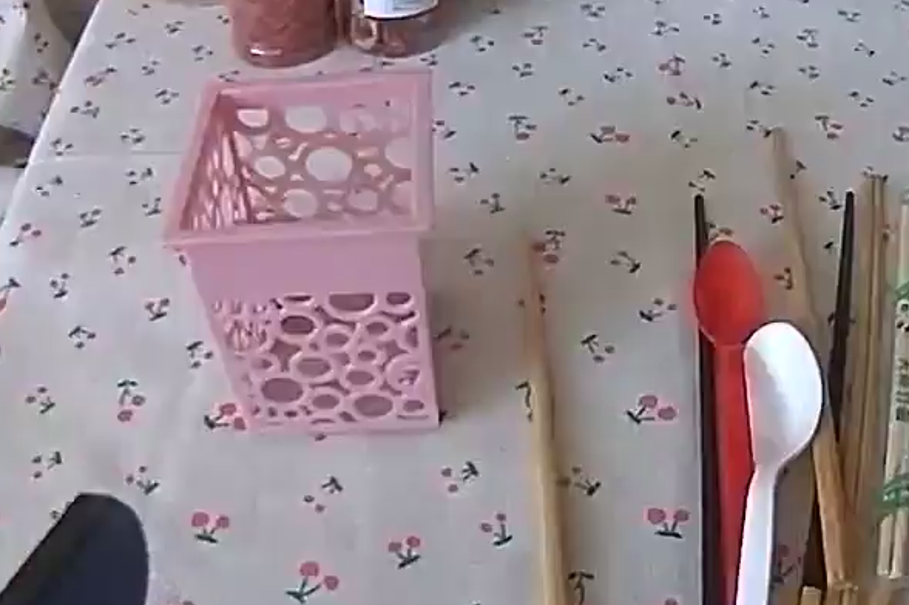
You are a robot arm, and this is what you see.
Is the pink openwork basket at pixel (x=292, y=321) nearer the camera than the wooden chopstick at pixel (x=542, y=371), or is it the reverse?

pink openwork basket

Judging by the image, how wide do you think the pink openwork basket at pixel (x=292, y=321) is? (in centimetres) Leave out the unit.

6.7

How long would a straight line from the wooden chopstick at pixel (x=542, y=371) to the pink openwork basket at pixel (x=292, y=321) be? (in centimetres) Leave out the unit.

9.7

